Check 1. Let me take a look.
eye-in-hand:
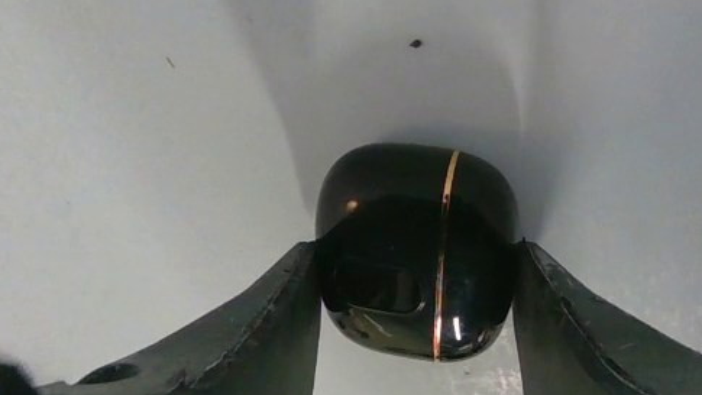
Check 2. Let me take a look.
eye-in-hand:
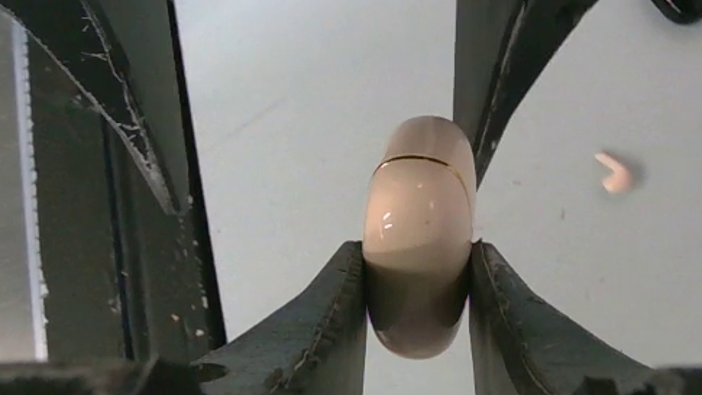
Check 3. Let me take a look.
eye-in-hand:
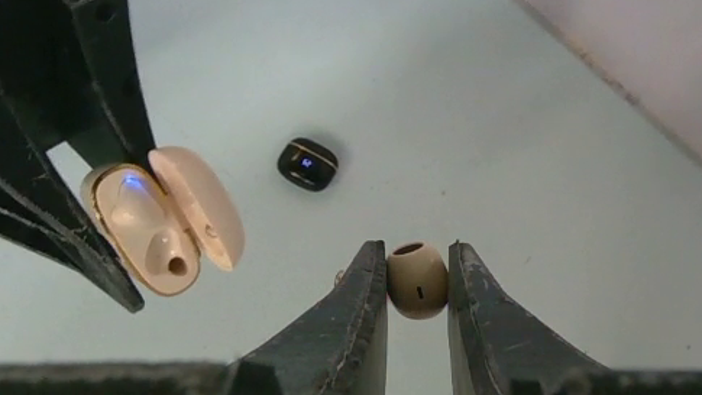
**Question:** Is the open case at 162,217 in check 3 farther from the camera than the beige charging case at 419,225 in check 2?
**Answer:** Yes.

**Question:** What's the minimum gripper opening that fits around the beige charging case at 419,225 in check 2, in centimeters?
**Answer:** Approx. 2.2 cm.

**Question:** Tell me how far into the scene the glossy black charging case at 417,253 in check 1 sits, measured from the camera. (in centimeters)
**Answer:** Approx. 13.0 cm.

